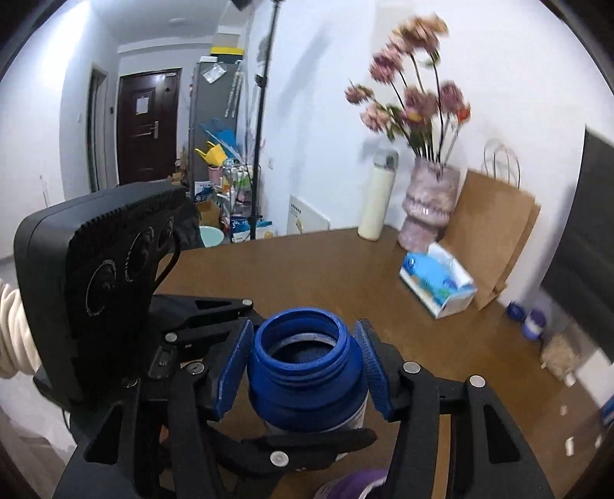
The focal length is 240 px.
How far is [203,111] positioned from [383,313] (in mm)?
2630

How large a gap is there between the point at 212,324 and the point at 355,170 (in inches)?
33.61

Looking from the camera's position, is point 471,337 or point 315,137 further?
point 315,137

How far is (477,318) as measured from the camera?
37.0 cm

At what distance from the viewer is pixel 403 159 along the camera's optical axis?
647 millimetres

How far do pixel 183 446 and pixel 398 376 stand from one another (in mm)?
74

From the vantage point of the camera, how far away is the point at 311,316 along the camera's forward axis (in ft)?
0.39

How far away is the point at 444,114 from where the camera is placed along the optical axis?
13.73 inches

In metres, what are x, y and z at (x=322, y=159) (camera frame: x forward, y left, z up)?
(1.039, -0.088, 0.473)

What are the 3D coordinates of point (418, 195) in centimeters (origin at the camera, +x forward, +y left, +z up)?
(49.9, -27.4, 15.3)

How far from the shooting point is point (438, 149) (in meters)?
0.42

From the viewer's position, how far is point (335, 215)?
3.371ft

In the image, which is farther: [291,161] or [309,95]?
[291,161]

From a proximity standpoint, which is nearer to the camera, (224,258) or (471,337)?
(471,337)

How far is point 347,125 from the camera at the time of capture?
0.83 m

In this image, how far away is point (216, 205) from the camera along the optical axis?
200.6cm

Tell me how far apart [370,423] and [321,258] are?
0.34m
